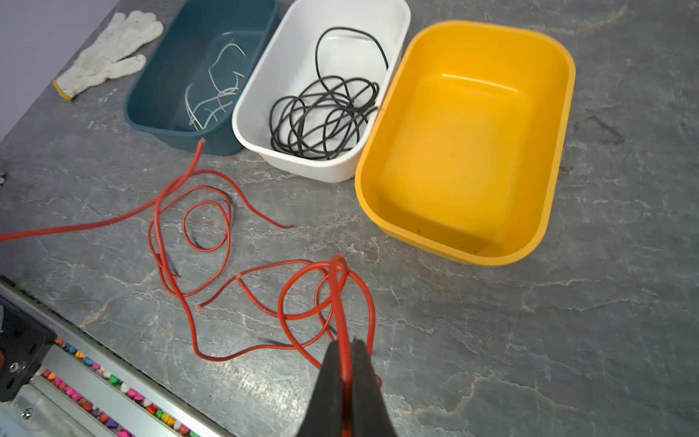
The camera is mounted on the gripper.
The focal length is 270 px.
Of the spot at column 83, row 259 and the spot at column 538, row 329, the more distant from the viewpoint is the spot at column 83, row 259.
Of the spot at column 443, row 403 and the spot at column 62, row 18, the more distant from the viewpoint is the spot at column 62, row 18.
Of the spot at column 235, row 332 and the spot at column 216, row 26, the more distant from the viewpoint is the spot at column 216, row 26.
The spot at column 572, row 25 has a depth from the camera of 0.347 metres.
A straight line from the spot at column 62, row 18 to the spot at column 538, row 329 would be 0.898 metres long.
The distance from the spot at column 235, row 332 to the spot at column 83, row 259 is 0.244 metres.
